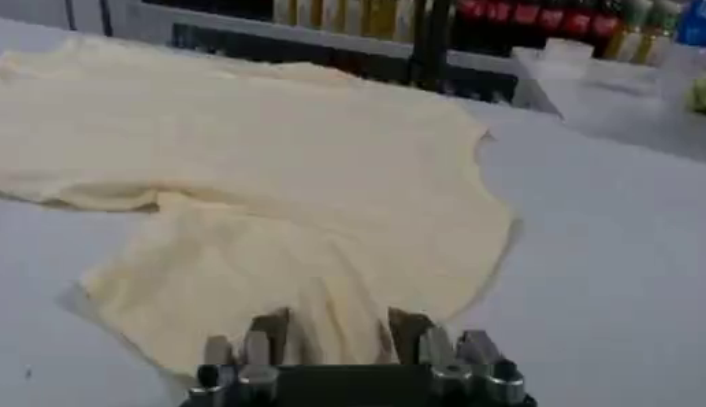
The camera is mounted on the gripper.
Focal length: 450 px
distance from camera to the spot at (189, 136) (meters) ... 0.38
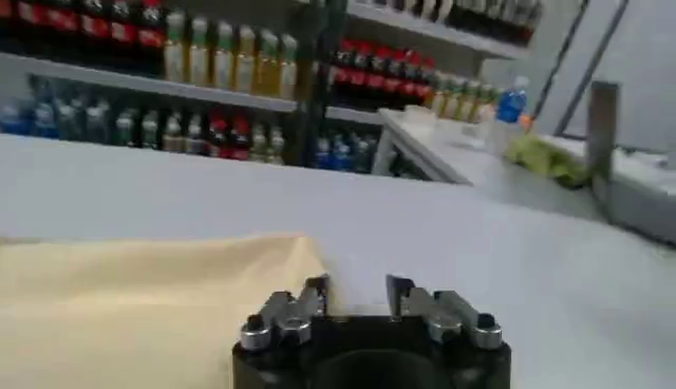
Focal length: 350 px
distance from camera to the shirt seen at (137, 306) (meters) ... 0.25
